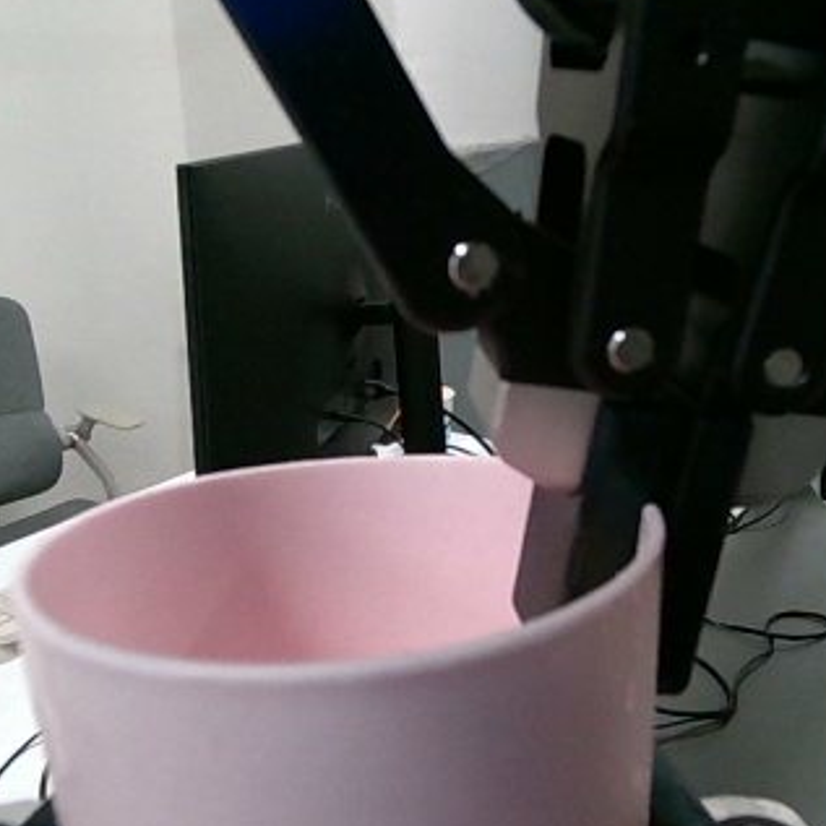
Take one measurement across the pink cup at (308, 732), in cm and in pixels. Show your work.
Physical span ≈ 5.9 cm
Edges: (48, 732), (650, 732)
Span in pixels = 650 - 48 = 602 px
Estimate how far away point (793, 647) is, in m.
0.91
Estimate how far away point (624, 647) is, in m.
0.10
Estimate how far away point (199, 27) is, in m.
2.48
